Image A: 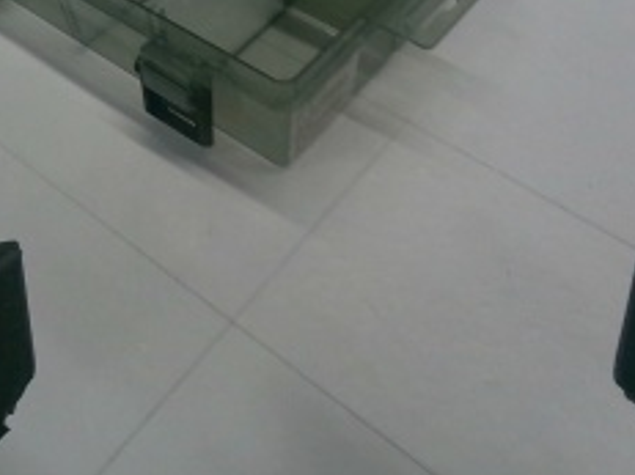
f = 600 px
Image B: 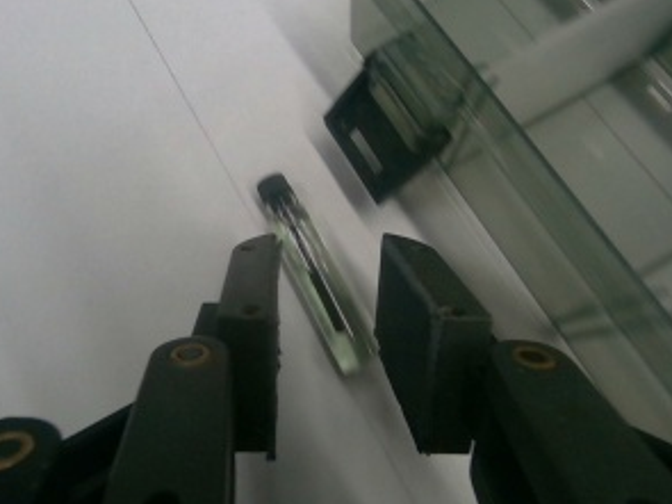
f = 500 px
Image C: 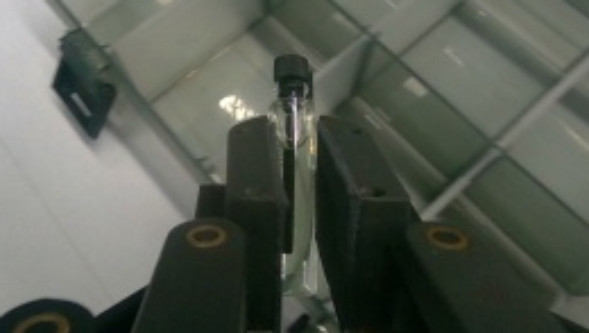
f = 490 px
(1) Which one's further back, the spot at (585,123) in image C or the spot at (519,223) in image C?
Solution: the spot at (585,123) in image C
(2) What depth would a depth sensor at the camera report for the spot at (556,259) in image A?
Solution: approx. 18.6 cm
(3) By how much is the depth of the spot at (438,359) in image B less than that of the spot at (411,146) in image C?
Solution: 10.3 cm
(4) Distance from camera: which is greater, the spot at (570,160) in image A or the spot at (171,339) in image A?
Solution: the spot at (570,160) in image A
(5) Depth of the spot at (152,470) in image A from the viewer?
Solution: approx. 15.0 cm
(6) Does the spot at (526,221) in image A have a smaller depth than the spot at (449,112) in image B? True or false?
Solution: false
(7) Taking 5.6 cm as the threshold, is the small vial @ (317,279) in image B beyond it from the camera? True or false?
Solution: true
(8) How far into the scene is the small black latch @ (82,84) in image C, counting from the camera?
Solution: approx. 16.1 cm
